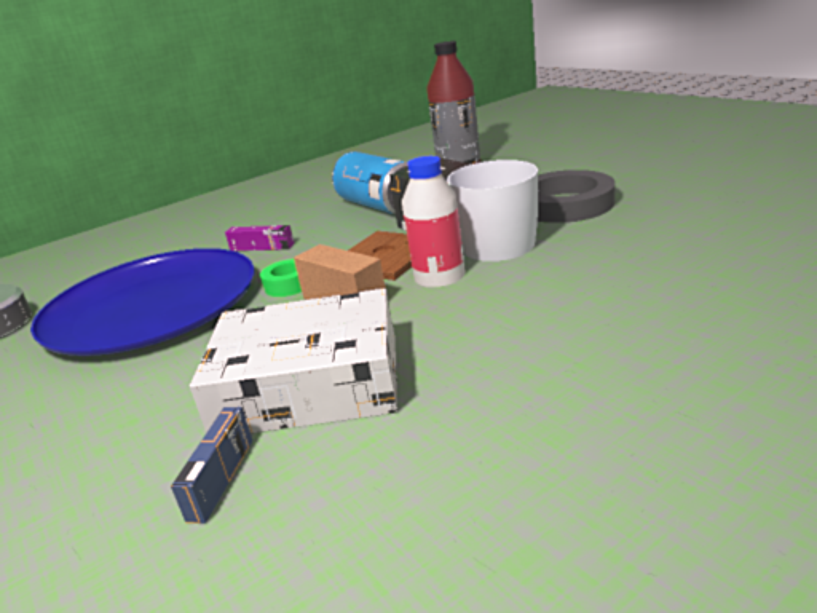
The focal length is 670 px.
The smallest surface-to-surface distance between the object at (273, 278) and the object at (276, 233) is 7.6 cm.
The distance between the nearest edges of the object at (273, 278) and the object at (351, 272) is 1.6 cm.
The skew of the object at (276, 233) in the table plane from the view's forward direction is 70°.
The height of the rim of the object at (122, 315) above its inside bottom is 1.7 cm.
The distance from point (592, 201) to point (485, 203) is 15.7 cm.
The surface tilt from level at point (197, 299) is 0°.
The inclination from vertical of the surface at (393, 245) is 84°.
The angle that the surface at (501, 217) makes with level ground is 86°.
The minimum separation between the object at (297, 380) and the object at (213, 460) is 0.7 cm.
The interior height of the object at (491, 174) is 7.7 cm.
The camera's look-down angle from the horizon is 27°.
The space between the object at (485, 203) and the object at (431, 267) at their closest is 1.3 cm.
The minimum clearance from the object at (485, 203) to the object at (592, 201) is 3.2 cm.
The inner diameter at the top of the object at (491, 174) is 8.9 cm.
